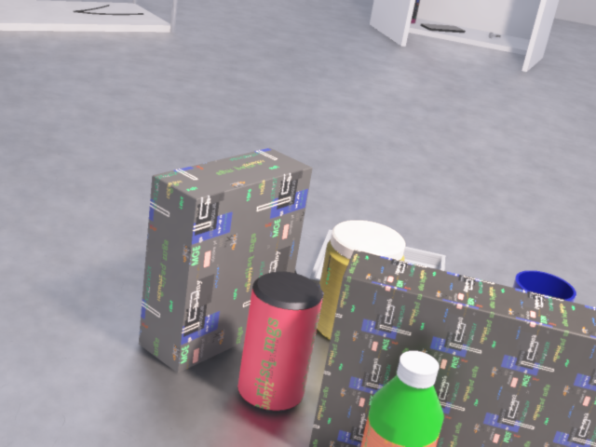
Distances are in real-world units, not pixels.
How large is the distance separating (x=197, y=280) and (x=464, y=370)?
0.267m

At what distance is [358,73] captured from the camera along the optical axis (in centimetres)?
202.1

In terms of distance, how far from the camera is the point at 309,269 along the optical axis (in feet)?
3.448

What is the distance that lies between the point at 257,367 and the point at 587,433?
0.964ft

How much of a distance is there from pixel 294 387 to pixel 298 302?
0.094m

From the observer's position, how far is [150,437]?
28.45 inches

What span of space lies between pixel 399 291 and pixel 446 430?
0.448 feet

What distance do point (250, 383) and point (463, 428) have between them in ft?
0.676

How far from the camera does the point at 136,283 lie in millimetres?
955

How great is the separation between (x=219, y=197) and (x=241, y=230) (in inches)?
2.24

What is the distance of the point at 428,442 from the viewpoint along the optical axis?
63.2 cm

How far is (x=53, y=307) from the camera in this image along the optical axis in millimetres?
884

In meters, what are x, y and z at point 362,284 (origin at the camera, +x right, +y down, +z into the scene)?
(0.052, 0.049, 0.654)

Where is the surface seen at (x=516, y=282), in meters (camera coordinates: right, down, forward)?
(0.237, 0.064, 0.877)

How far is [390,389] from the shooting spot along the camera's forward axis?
25.01 inches

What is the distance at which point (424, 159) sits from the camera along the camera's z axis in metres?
1.508

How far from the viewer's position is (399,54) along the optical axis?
90.00 inches

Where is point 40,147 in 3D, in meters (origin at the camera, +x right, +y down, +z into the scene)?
(-0.405, -0.119, 1.281)
